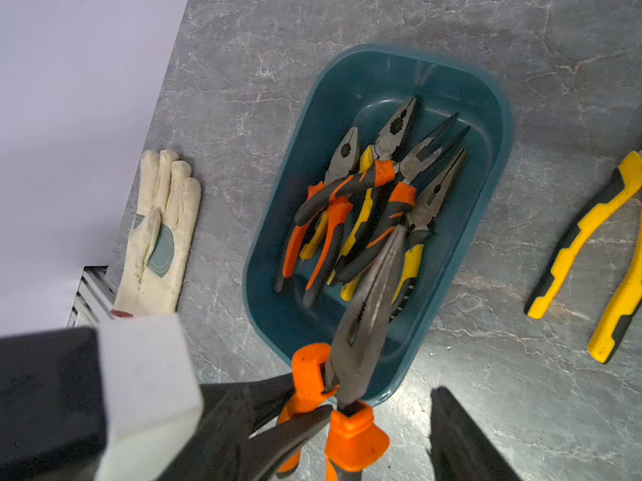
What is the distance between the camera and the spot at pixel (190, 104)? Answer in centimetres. 46.6 cm
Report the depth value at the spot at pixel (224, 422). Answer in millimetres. 80 mm
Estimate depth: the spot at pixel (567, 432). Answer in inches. 8.6 in
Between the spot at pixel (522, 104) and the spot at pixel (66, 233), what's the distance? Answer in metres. 0.669 m
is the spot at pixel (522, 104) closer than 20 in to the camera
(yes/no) yes
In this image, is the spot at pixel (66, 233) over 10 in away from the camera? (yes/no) yes
